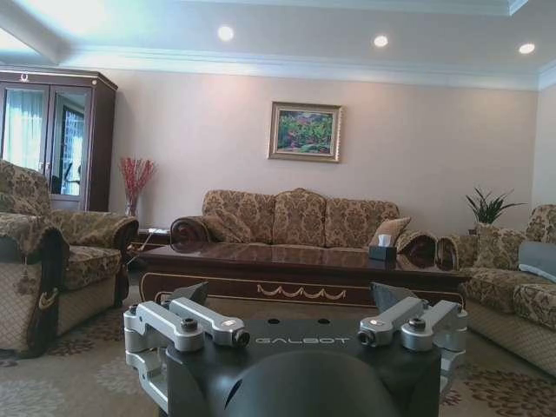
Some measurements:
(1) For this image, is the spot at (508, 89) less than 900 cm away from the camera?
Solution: Yes.
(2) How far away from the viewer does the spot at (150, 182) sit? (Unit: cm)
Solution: 384 cm.
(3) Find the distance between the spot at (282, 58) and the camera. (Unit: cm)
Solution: 381 cm.
